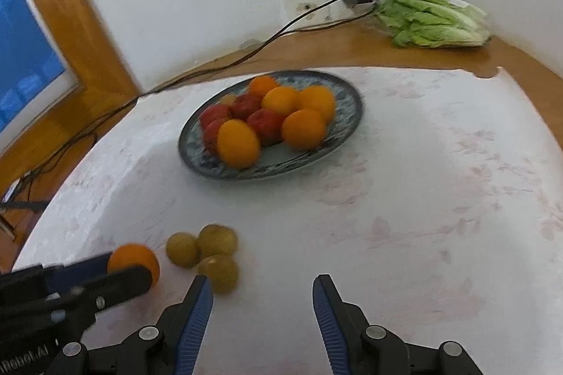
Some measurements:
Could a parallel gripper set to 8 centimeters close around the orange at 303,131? yes
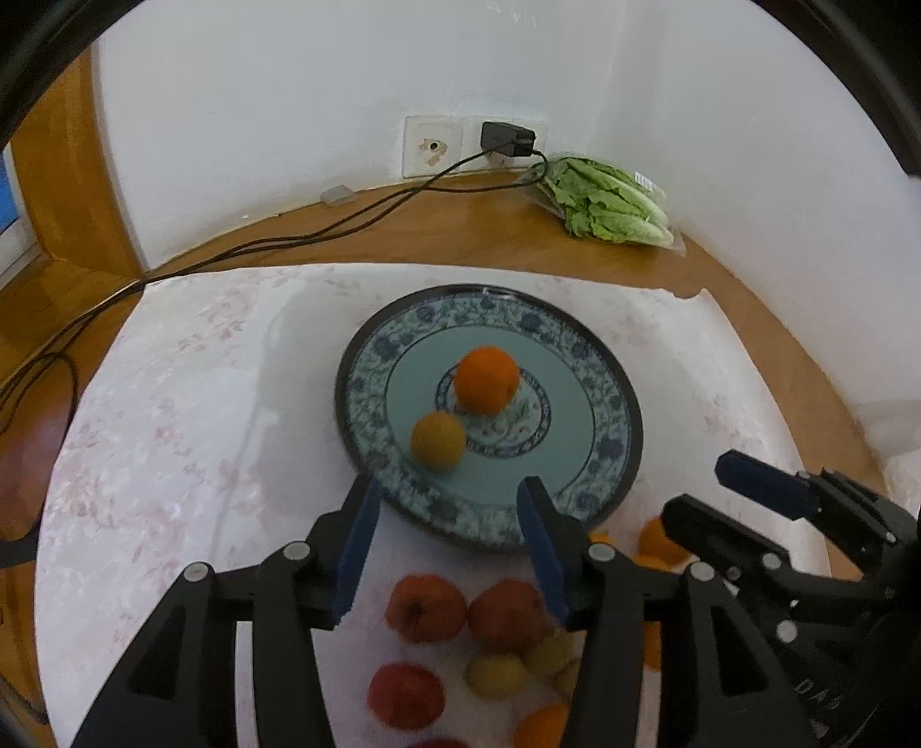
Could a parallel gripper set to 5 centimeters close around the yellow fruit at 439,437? yes
